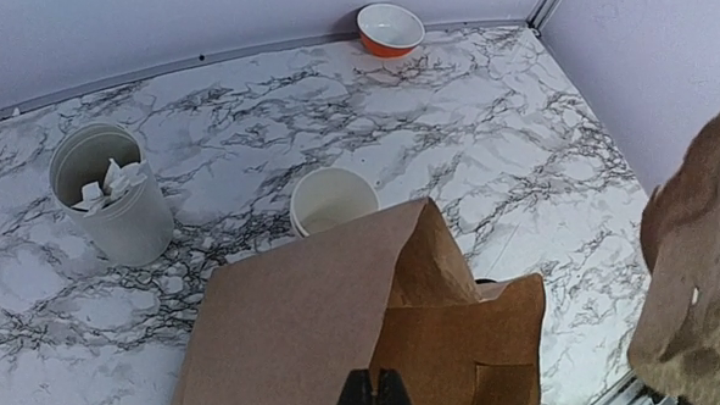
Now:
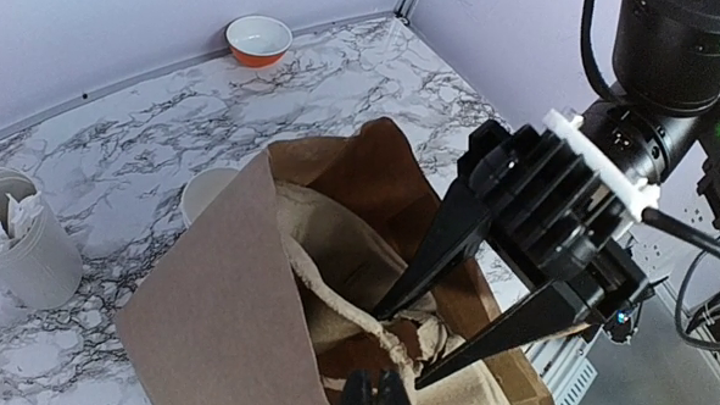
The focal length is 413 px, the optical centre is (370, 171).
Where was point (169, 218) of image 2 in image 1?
[272, 199]
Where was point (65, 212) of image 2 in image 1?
[164, 173]
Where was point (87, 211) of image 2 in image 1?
[187, 176]
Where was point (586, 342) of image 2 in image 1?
[653, 403]
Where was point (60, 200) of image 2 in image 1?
[161, 159]
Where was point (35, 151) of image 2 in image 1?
[143, 106]
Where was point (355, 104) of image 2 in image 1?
[478, 113]
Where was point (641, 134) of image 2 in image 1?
moved
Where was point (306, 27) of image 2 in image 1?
[437, 23]
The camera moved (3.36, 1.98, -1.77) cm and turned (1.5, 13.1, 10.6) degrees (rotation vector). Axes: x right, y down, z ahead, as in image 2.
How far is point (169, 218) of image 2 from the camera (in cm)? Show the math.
Match in image 1: (272, 199)
Lens distortion: too large to triangulate
Depth: about 50.3 cm
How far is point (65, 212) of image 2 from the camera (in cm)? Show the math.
Match in image 1: (164, 173)
Lens distortion: too large to triangulate
Depth: about 45.2 cm
